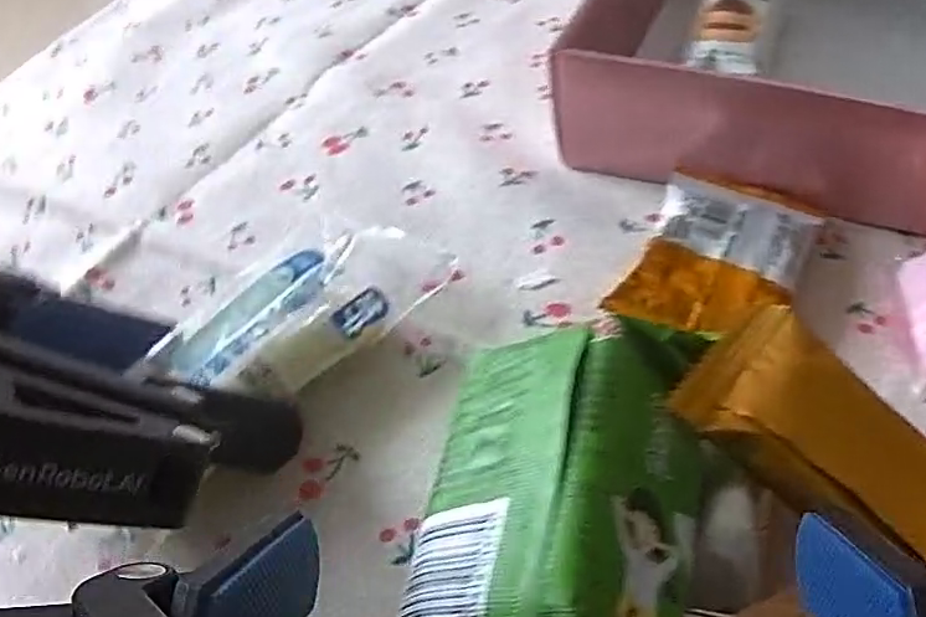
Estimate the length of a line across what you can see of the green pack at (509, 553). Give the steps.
Physical size: about 5.1 cm
Endpoints: (414, 542), (687, 575)
Size in pixels = sqrt((687 - 414)^2 + (575 - 542)^2) = 275 px
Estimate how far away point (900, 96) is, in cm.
33.5
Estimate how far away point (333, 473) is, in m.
0.226
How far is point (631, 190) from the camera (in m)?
0.300
